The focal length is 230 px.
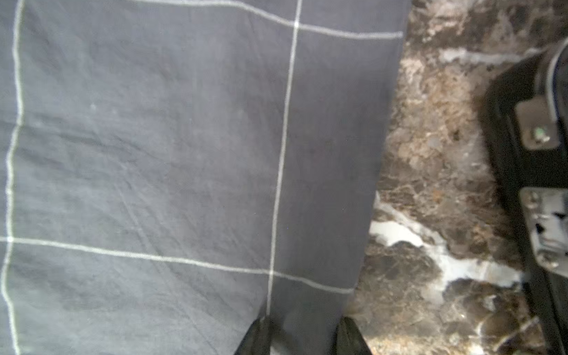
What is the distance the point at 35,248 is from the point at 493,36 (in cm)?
18.8

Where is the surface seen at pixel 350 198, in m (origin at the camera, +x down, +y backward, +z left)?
(0.007, -0.082, -0.024)

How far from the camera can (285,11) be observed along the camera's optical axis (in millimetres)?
80

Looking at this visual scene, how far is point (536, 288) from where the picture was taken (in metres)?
0.076

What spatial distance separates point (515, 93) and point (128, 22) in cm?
12.9

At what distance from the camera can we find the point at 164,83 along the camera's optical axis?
8.8 cm

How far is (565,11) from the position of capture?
0.081 m

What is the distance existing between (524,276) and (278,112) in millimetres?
114

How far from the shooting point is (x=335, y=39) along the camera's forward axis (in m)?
0.080

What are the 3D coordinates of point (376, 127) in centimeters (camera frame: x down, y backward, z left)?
(-1.6, -8.1, -3.3)

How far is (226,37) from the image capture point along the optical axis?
0.268 feet

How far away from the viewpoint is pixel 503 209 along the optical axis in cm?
8.5

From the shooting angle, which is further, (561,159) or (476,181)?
(476,181)

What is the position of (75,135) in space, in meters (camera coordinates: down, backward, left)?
(-0.014, -0.089, 0.073)

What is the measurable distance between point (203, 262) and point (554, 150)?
0.115 m

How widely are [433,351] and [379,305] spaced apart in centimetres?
3.0

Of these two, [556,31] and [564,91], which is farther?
[556,31]

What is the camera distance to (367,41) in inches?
3.13

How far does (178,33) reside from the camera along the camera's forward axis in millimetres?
86

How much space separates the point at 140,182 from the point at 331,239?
72mm
